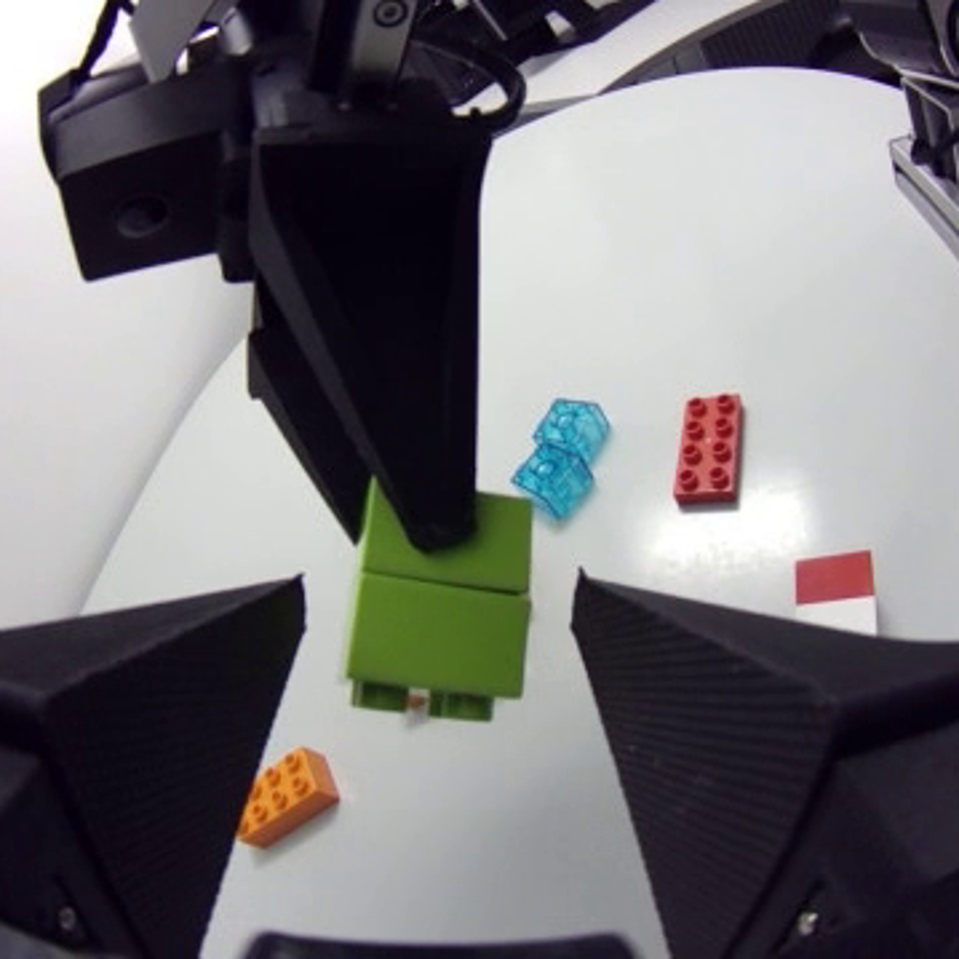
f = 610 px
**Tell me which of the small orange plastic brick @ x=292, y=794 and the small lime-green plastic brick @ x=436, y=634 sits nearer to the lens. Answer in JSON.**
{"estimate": "small lime-green plastic brick"}

